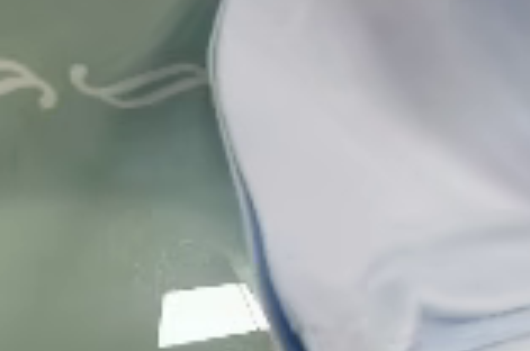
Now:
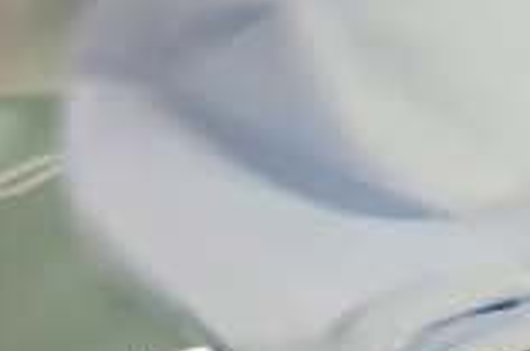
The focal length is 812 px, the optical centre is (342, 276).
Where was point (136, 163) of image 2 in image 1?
[278, 85]
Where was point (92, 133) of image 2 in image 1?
[238, 41]
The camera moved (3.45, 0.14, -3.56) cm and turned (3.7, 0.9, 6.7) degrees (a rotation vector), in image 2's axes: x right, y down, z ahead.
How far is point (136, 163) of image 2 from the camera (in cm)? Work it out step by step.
In image 1: (278, 85)
Lens distortion: small
With the camera's turn undone = (278, 85) rotated by (-3.7, -0.9, -6.7) degrees = (247, 149)
Shift in x = 247 - 136 = 111 px
Pixels from centre = 247 - 342 = -95 px
Depth = (focal length * move right - pixels from centre * move ahead) / shift = (812 * 3.45 - (-95) * (-3.56)) / 111 = (2801.4 - 338.2) / 111 = 2463.2 / 111 = 22.2 cm
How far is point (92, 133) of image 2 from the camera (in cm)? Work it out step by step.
In image 1: (238, 41)
Lens distortion: small
With the camera's turn undone = (238, 41) rotated by (-3.7, -0.9, -6.7) degrees = (203, 110)
Shift in x = 203 - 92 = 111 px
Pixels from centre = 203 - 342 = -139 px
Depth = (focal length * move right - pixels from centre * move ahead) / shift = (812 * 3.45 - (-139) * (-3.56)) / 111 = (2801.4 - 494.84) / 111 = 2306.56 / 111 = 20.8 cm
